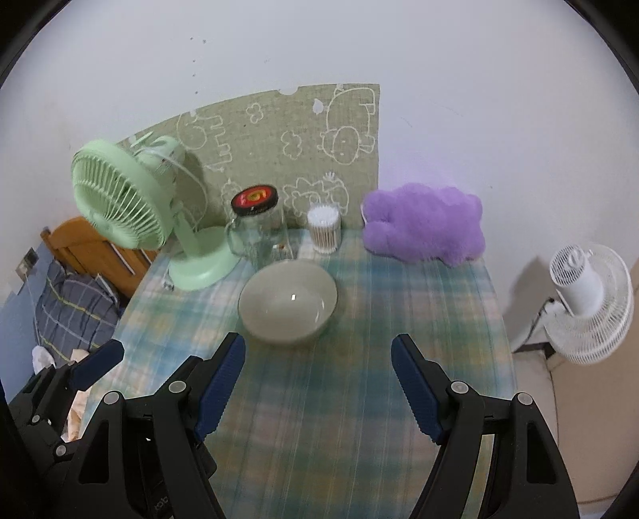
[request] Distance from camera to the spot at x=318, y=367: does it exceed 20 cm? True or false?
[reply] True
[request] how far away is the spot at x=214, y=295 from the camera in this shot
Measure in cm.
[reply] It's roughly 40.7 cm from the lens.
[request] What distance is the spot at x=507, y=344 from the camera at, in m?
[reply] 0.278 m or so.
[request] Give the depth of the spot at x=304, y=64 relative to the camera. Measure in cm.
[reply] Looks like 26.7 cm.
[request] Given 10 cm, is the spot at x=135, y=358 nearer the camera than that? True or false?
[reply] False
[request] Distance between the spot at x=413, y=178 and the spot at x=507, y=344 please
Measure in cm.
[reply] The distance is about 32.0 cm.
